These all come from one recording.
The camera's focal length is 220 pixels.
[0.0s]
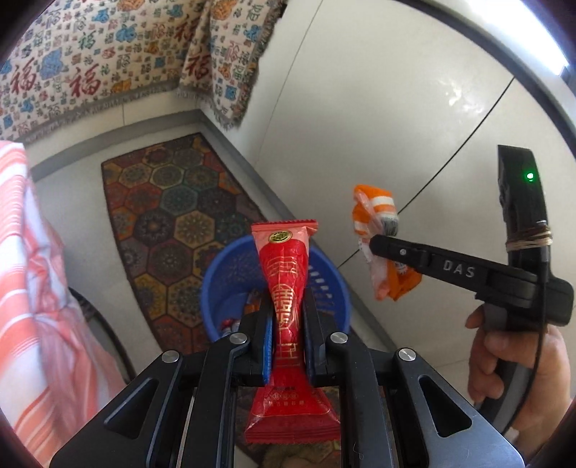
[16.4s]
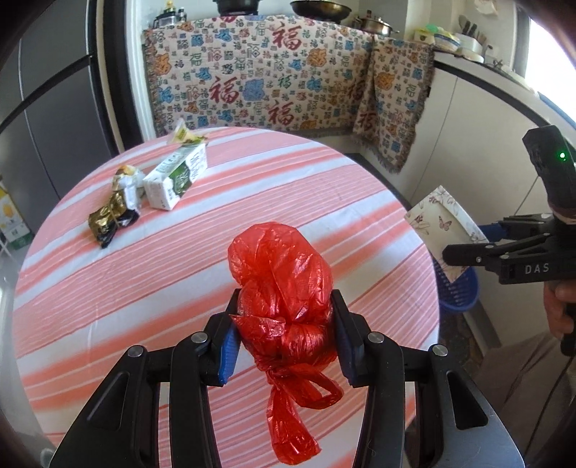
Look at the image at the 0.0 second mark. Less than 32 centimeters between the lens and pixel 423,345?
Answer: nope
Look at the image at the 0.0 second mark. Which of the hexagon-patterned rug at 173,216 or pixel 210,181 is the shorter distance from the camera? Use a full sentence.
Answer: Comparing the hexagon-patterned rug at 173,216 and pixel 210,181, the smaller distance from the camera belongs to the hexagon-patterned rug at 173,216.
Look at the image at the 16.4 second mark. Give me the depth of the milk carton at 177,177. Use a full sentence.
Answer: From the lens, the milk carton at 177,177 is about 27.0 centimeters away.
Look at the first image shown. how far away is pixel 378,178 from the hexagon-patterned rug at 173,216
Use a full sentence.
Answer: Pixel 378,178 lies at a distance from the hexagon-patterned rug at 173,216 of about 61.3 centimeters.
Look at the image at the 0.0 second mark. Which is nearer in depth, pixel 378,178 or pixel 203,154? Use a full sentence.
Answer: From the camera's viewpoint, the closer of pixel 378,178 and pixel 203,154 is pixel 378,178.
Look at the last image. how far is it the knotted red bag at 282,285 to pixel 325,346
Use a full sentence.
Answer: The distance of the knotted red bag at 282,285 from pixel 325,346 is about 3.6 centimeters.
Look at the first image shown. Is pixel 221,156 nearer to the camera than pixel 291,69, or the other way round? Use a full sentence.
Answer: The nearer to the camera, of pixel 291,69 and pixel 221,156, is pixel 291,69.
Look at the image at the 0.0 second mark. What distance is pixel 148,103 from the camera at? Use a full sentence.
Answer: In camera coordinates, pixel 148,103 has a depth of 62.3 centimeters.
